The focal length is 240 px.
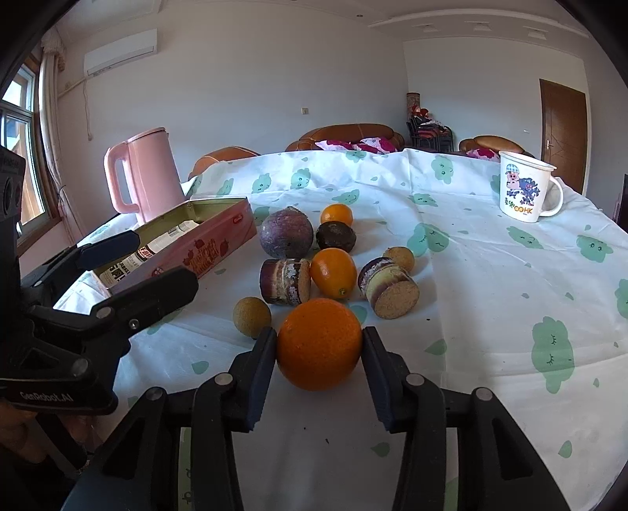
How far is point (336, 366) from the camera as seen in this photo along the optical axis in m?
0.099

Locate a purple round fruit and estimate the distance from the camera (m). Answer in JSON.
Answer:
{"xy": [287, 234], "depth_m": 0.207}

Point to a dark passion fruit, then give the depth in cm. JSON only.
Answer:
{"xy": [336, 236], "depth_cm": 22.5}

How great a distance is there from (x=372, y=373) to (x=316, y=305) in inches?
1.60

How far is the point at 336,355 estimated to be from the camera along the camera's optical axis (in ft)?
0.326

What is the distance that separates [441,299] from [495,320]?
46 millimetres

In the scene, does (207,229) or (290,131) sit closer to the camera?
(207,229)

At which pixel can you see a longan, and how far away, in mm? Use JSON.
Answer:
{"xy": [251, 317], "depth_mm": 147}

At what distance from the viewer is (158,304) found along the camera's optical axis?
8.3 cm

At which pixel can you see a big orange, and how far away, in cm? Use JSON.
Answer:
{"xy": [319, 344], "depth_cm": 10.0}

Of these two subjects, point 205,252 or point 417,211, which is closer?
point 205,252

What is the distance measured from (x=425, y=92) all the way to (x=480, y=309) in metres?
4.921

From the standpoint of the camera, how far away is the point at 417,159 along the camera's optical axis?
0.397 metres

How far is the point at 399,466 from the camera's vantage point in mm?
77

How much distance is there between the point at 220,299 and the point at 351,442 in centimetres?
15.4

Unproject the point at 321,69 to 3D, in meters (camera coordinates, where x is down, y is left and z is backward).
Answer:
(-2.711, -0.062, -2.416)

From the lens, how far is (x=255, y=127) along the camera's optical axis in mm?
2321

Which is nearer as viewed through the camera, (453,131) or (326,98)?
(326,98)

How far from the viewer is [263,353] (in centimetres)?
9.2

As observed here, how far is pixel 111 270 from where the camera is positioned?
24.3 cm

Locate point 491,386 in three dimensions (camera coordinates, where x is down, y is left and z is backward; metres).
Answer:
(0.065, -0.098, -0.097)
